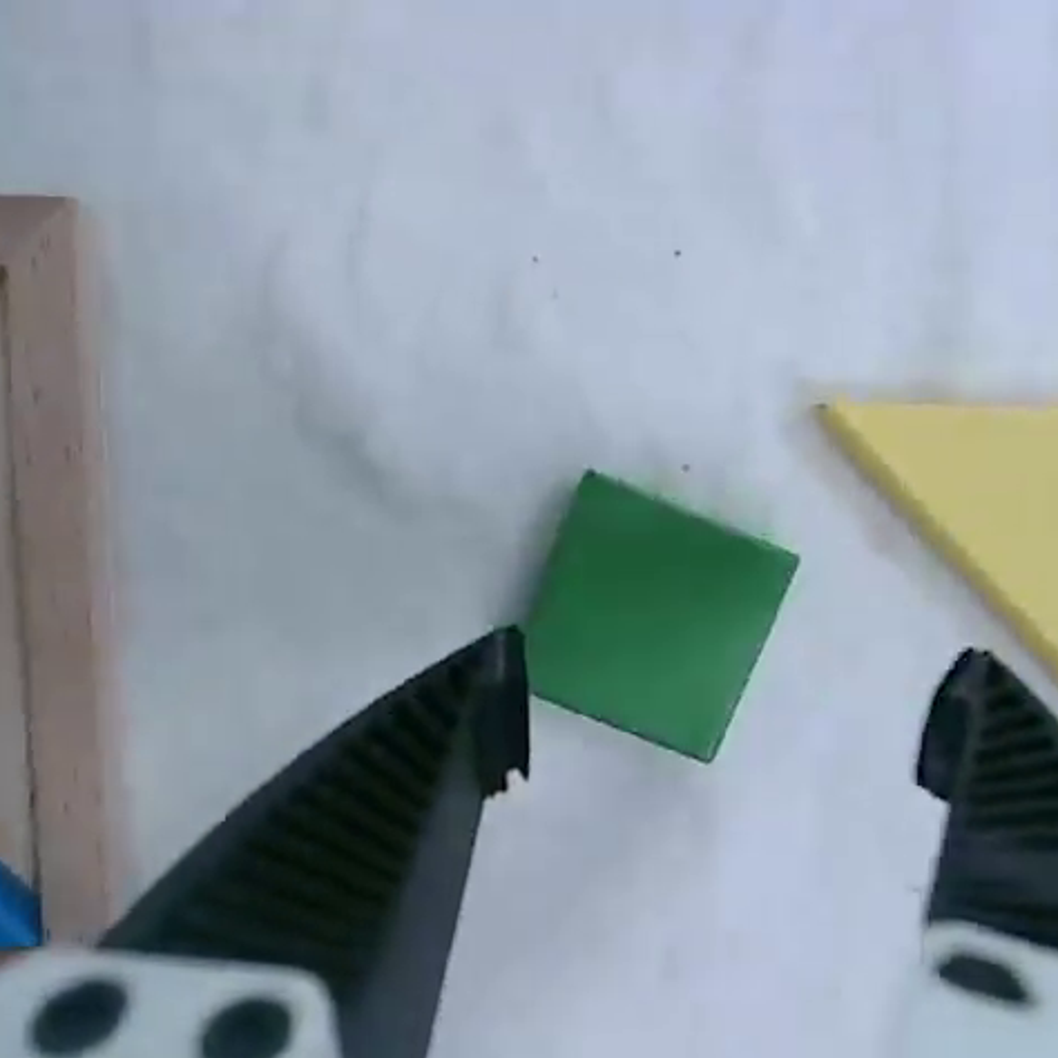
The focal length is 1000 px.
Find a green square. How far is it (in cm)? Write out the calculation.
Position in the image: (659, 601)
Opposite edges: (546, 575), (756, 662)
Size in the image = √((756 - 546)² + (662 - 575)²) = 227 px
Actual size ≈ 3.6 cm
Depth = focal length · actual size / size in the image = 1000 · 3.6 / 227 = 15.9 cm
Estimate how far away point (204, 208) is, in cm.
15.6
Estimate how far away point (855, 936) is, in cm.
16.3
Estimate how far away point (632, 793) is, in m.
0.161
